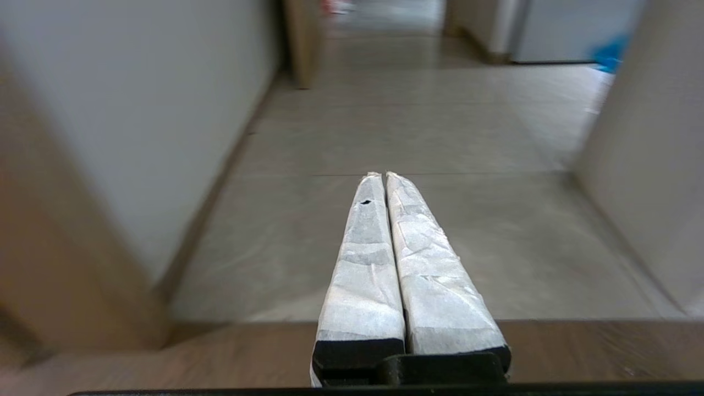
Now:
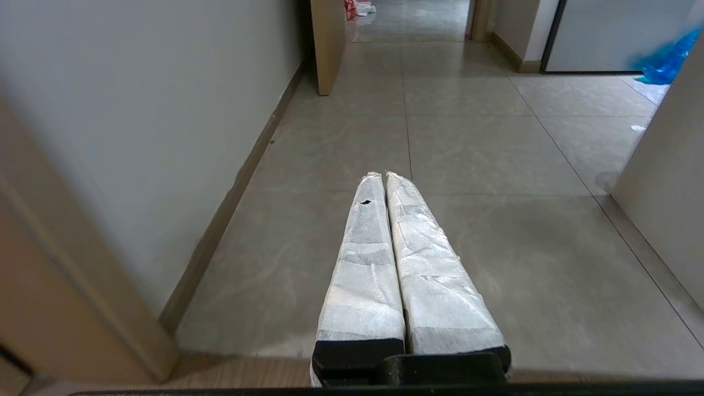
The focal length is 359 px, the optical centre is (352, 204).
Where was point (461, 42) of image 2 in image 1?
[435, 37]
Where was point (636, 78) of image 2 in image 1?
[593, 67]
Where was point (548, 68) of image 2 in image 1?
[515, 59]
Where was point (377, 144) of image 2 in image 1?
[356, 132]
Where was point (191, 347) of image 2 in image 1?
[186, 317]
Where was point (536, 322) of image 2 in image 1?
[503, 281]
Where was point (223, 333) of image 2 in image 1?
[215, 303]
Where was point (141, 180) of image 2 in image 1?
[134, 160]
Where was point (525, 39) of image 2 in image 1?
[493, 32]
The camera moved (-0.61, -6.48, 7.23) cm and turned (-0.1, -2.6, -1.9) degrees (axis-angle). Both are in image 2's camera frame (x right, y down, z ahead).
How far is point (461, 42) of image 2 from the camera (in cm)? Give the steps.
In image 1: (435, 37)
Lens distortion: small
With the camera's turn undone = (435, 37) rotated by (0.1, 2.6, 1.9) degrees = (458, 37)
Parallax in y = 37 - 42 = -5 px, too small to triangulate
Estimated depth ≈ 258.8 cm
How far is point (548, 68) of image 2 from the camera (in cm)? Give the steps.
In image 1: (515, 59)
Lens distortion: small
With the camera's turn undone = (515, 59) rotated by (0.1, 2.6, 1.9) degrees = (540, 61)
Parallax in x = 540 - 548 = -8 px, too small to triangulate
Estimated depth ≈ 202.5 cm
